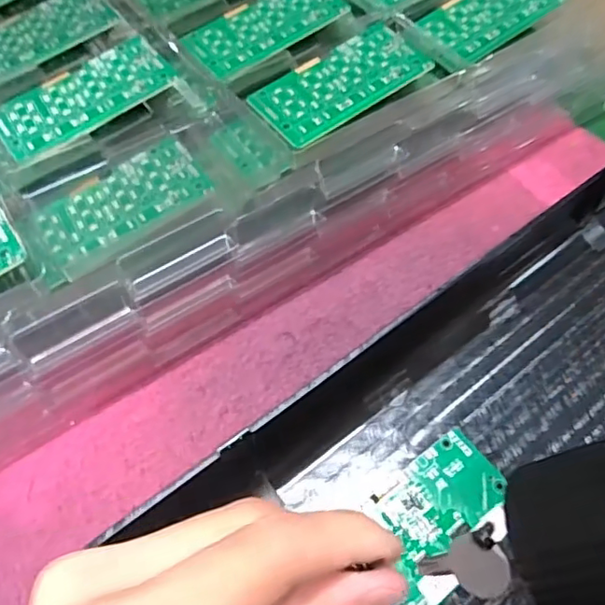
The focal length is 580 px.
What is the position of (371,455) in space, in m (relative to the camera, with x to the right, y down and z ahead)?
(0.032, 0.070, 0.267)

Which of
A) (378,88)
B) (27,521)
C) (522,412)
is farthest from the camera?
(378,88)

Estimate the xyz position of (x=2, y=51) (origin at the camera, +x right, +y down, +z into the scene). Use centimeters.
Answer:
(-17.1, -14.3, 33.0)

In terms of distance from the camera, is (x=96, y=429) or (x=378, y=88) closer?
(x=96, y=429)

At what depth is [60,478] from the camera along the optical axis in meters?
0.264

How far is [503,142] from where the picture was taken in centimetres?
36.6

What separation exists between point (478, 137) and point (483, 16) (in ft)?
0.257

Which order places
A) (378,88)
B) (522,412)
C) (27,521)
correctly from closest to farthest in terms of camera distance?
(27,521), (522,412), (378,88)

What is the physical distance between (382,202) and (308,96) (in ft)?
0.227

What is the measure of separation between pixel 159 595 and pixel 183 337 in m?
0.185

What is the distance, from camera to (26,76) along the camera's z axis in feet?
1.039

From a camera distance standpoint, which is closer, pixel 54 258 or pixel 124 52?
pixel 54 258

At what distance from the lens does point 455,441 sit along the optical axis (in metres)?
0.266

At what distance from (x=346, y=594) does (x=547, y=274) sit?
0.229m

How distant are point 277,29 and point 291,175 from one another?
111 mm

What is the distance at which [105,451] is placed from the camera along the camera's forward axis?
0.271m

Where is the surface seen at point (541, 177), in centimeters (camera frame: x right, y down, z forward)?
(15.2, -7.9, 36.9)

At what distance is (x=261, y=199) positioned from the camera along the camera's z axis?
28.3 cm

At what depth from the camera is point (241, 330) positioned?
1.006ft

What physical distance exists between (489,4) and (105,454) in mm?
335

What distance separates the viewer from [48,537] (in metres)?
0.250

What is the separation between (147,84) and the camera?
31.0 cm

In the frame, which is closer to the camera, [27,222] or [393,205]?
[27,222]
